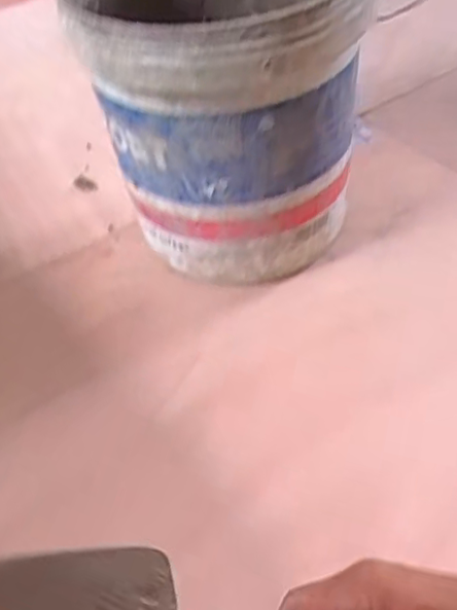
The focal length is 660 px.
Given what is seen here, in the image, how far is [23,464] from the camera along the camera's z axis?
632 mm

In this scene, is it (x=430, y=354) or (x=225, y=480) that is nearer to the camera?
(x=225, y=480)

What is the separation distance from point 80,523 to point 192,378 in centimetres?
17.2

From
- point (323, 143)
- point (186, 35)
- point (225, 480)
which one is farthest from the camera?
point (323, 143)

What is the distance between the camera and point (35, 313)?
0.77 meters

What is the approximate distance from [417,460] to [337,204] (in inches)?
11.70

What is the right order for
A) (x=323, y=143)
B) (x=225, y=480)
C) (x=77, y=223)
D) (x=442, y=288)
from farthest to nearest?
(x=77, y=223) > (x=442, y=288) > (x=323, y=143) > (x=225, y=480)

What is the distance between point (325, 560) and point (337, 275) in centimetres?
31.9

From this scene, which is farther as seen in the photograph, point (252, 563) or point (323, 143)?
point (323, 143)

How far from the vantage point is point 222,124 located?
1.976ft

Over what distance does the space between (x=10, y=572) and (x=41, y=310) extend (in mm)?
452

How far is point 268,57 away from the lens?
1.804 ft

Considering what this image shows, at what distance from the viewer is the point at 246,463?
0.60 meters

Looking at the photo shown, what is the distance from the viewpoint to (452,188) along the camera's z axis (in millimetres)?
857

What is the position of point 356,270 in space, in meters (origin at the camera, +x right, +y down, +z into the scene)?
(0.147, -0.040, 0.756)

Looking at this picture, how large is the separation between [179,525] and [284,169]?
349 millimetres

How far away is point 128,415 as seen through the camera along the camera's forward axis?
657 mm

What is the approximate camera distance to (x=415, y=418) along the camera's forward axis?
24.61 inches

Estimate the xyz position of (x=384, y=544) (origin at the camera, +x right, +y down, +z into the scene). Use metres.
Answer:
(0.128, 0.196, 0.548)

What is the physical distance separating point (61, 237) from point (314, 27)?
465 millimetres

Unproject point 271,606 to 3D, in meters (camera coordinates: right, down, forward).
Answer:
(0.033, 0.229, 0.513)

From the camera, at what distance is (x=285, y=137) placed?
0.63 m
